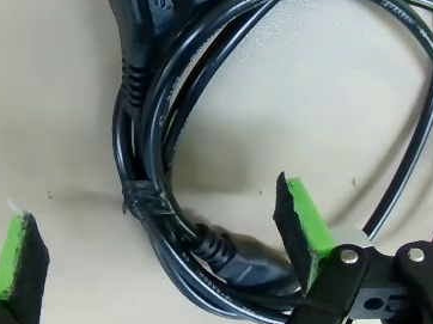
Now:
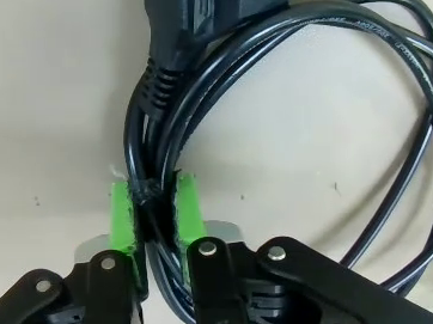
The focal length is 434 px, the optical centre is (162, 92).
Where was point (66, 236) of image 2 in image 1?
[75, 230]
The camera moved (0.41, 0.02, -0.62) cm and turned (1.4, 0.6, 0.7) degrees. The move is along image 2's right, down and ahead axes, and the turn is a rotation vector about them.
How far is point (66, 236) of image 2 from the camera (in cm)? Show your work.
Match in image 1: (75, 230)
Lens distortion: too large to triangulate
Depth ≈ 17.0 cm
